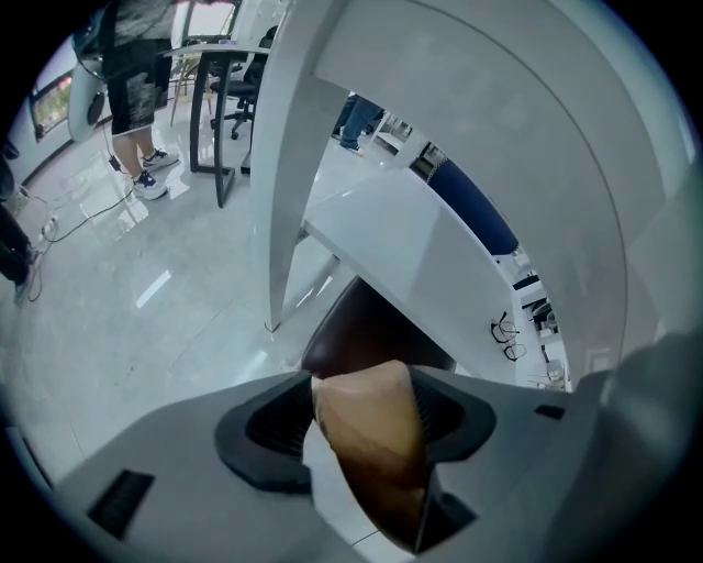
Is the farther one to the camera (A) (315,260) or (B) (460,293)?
(A) (315,260)

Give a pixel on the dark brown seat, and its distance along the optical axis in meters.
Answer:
(374, 331), 0.348 meters

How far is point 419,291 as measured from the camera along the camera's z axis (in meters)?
0.215

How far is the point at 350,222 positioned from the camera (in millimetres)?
212

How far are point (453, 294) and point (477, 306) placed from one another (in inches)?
3.27

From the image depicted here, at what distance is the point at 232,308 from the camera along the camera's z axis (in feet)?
1.867

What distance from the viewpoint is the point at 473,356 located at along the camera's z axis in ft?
0.726

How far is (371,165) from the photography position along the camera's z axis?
1.612 metres

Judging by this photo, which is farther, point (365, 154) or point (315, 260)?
point (365, 154)

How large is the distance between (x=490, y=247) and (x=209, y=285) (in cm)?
114.6

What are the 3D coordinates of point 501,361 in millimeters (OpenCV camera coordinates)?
(306, 157, 257)

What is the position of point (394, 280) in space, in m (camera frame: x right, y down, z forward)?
(0.052, -0.005, 0.204)

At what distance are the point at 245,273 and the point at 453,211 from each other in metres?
0.815

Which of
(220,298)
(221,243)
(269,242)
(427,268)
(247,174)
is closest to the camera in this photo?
(269,242)

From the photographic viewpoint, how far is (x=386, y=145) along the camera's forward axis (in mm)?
2221

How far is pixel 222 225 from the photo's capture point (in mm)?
669

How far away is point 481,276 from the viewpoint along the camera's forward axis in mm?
343

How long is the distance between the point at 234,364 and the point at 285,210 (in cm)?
63.3
